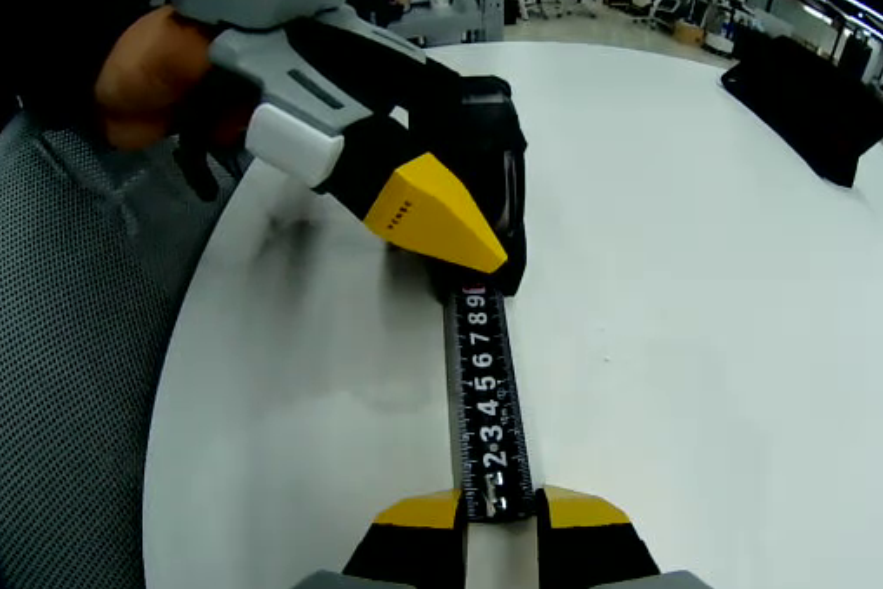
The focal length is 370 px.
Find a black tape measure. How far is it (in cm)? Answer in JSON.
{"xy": [494, 468], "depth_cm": 11.6}
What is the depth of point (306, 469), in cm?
12.8
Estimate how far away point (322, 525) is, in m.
0.12
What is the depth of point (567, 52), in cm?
38.4
